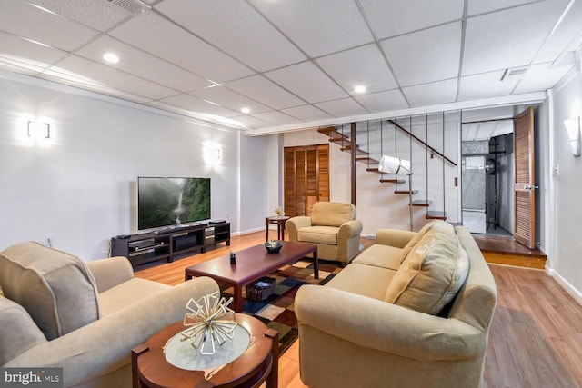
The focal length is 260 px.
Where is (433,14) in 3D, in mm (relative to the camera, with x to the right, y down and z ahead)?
(1094, -1377, 2025)

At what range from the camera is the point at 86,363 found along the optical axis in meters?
1.05

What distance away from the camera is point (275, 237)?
610 cm

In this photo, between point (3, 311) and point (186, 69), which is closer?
point (3, 311)

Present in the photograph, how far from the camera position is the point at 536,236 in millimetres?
3998

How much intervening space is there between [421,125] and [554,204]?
260cm

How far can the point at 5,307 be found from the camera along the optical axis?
0.97m

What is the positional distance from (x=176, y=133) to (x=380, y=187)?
428 cm

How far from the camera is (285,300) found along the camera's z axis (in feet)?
8.85

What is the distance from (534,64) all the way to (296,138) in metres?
4.79

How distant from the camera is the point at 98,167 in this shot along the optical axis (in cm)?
377

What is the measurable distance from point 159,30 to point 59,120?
7.35 ft

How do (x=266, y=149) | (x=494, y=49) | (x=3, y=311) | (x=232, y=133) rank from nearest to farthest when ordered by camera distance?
(x=3, y=311)
(x=494, y=49)
(x=232, y=133)
(x=266, y=149)

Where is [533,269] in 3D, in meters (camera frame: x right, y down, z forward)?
(3.38, 1.05, 3.67)

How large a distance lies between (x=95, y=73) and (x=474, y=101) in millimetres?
5245

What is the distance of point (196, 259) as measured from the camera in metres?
4.28

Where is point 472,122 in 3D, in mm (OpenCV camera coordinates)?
(3512, -1391, 5102)

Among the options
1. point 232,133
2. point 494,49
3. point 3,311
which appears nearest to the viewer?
point 3,311

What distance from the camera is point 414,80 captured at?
3307 millimetres

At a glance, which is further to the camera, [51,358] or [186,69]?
[186,69]

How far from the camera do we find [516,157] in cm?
439

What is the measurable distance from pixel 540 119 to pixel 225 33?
449 centimetres
